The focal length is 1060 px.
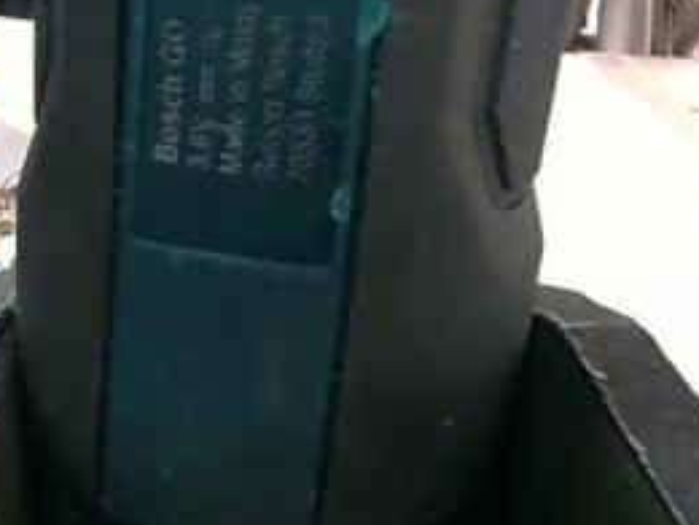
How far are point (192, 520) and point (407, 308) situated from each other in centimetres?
2.1

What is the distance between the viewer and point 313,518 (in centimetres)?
7.2

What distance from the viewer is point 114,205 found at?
0.210 ft

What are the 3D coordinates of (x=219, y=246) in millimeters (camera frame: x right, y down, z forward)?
(-8, -1, 64)

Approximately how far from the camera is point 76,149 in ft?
0.210

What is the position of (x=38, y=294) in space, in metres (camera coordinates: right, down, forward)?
(-0.021, 0.002, 0.069)

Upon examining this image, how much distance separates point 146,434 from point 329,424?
0.039 feet

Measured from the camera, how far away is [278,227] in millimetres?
63

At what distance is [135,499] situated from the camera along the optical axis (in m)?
0.072

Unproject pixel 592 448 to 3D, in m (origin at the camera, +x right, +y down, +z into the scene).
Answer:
(0.015, 0.012, 0.071)

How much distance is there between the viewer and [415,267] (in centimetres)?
6.6

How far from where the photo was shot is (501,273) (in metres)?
0.071

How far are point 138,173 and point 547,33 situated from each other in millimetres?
26

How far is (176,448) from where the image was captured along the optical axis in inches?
2.73

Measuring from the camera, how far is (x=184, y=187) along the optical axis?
0.062 meters

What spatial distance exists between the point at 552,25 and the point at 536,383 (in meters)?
0.028
